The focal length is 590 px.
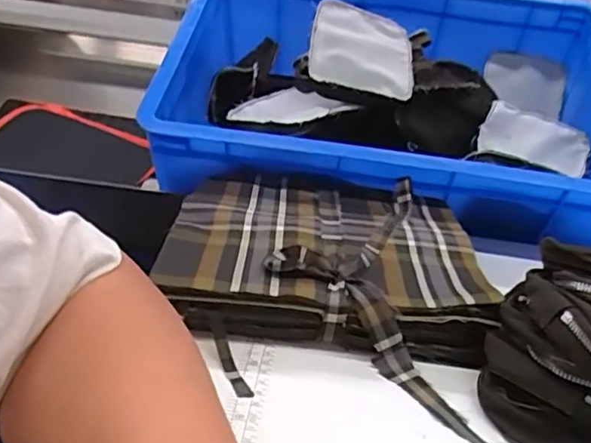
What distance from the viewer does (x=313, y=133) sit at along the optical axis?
585 millimetres

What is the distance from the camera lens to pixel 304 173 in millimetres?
593

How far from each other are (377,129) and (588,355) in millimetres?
364

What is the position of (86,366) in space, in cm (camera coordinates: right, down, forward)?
(-9.3, 6.5, 26.6)

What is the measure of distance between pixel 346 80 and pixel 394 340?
12.46 inches

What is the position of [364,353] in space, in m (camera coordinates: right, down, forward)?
(0.048, 0.093, 0.411)

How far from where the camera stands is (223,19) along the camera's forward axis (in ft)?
2.657

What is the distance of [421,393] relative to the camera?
1.246ft

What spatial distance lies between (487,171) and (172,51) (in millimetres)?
355

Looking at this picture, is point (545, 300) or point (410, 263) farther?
point (410, 263)

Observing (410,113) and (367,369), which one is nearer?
(367,369)

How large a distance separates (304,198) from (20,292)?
31.8cm

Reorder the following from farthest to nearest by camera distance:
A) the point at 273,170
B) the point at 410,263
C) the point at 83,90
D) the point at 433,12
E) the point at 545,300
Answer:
the point at 83,90 → the point at 433,12 → the point at 273,170 → the point at 410,263 → the point at 545,300

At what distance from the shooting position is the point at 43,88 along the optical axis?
1.010m

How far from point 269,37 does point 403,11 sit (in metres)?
0.193

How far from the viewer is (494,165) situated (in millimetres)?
566

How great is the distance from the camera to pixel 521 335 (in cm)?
38.0

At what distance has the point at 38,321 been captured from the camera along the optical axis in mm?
276

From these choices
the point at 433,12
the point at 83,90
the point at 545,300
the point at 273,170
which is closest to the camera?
the point at 545,300

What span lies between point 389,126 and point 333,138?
0.112 m

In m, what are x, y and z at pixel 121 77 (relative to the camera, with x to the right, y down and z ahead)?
(-0.291, -0.242, 1.012)

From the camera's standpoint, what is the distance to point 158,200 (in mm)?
638

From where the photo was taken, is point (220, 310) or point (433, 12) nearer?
point (220, 310)
